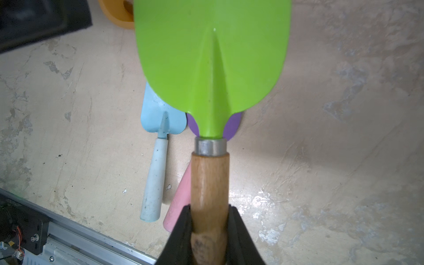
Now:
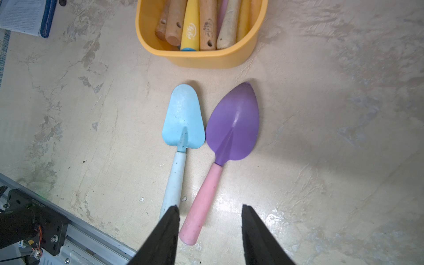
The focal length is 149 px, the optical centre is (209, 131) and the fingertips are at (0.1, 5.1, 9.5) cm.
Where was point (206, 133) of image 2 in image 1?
[187, 117]
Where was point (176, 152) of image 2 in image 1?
[157, 139]
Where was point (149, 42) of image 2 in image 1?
[118, 16]
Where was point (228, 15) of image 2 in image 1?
out of view
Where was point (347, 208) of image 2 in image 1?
[331, 184]
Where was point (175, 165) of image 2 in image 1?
[155, 153]
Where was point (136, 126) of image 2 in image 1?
[113, 114]
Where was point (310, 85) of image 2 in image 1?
[295, 59]
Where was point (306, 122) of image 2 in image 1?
[291, 99]
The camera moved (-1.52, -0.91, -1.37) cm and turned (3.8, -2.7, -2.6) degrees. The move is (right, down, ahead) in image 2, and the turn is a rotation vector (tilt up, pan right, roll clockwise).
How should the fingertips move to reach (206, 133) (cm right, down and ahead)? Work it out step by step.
In image 1: (187, 117)
Lens distortion: small
With the camera's turn undone = (187, 117) rotated by (-3.8, 2.7, 2.6) degrees = (195, 126)
Disparity in x = 195 - 206 = -11 px
Pixels from centre = 195 - 209 = -14 px
Depth = (focal length * move right - pixels from centre * move ahead) / disparity = (149 * (-1.52) - (-14) * (-1.37)) / (-11) = (-226.48 - 19.18) / (-11) = -245.66 / (-11) = 22.3 cm
Right of the camera = (x - centre x) * depth / focal length = (206 - 209) * 22.3 / 149 = -0.4 cm
Down from the camera = (y - centre y) * depth / focal length = (133 - 131) * 22.3 / 149 = 0.3 cm
From the fingertips = (right, down, depth) - fingertips = (-0.4, 0.3, 22.3) - (0.1, 5.1, 9.5) = (-0.5, -4.8, 12.8) cm
Is that point where the fingertips would close? no
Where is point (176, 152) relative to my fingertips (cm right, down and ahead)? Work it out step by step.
In image 1: (157, 139)
Lens distortion: small
With the camera's turn undone = (157, 139) rotated by (-3.8, 2.7, 2.6) degrees = (164, 147)
Disparity in x = 164 - 176 = -12 px
Pixels from centre = 164 - 209 = -45 px
Depth = (focal length * move right - pixels from centre * move ahead) / disparity = (149 * (-1.52) - (-45) * (-1.37)) / (-12) = (-226.48 - 61.65) / (-12) = -288.13 / (-12) = 24.0 cm
Right of the camera ~ -5.2 cm
Down from the camera ~ 3.2 cm
From the fingertips = (right, down, depth) - fingertips = (-5.2, 3.2, 24.0) - (0.1, 5.1, 9.5) = (-5.3, -1.9, 14.5) cm
Is that point where the fingertips would close? no
